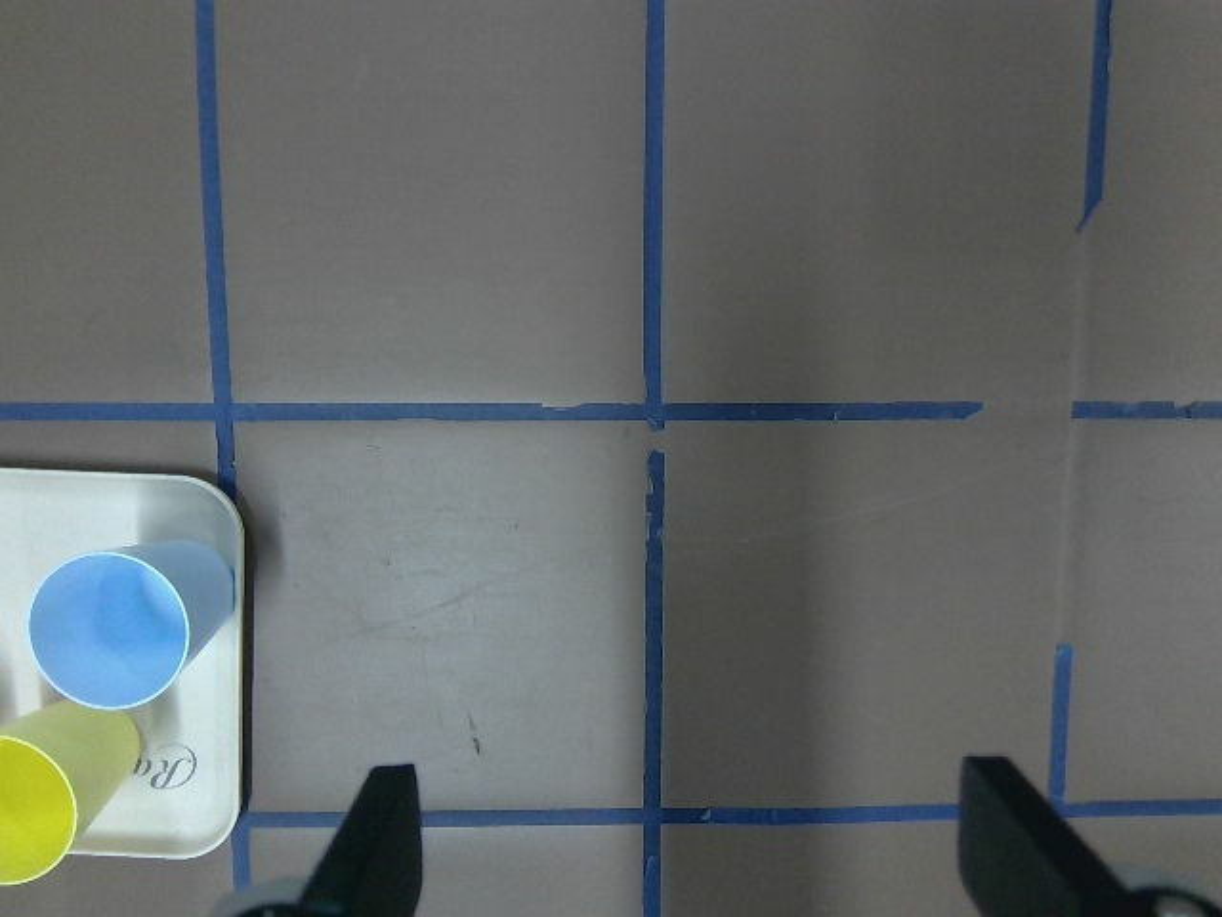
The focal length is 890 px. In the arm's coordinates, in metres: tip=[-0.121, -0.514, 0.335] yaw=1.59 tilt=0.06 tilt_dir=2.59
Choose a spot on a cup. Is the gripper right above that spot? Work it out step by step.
Cup: at (125, 616)
Spot straight below the gripper: (624, 524)
Offset right in the image ~ -0.273 m
Offset up in the image ~ -0.039 m
Image right, in the arm's axes = (cos(yaw), sin(yaw)) = (cos(1.59), sin(1.59)) = (-0.019, 1.000)
Image up, in the arm's axes = (-sin(yaw), cos(yaw)) = (-1.000, -0.019)
Move = offset right * image right + offset up * image up = -0.273 * (-0.019, 1.000) + (-0.039) * (-1.000, -0.019) = (0.044, -0.272) m
New position = tip + move = (-0.121, -0.514) + (0.044, -0.272) = (-0.077, -0.786) m
Length of the move = sqrt(0.044**2 + (-0.272)**2) = 0.276 m
Lined up (within 0.02 m)? 0.276 >= 0.02, so no
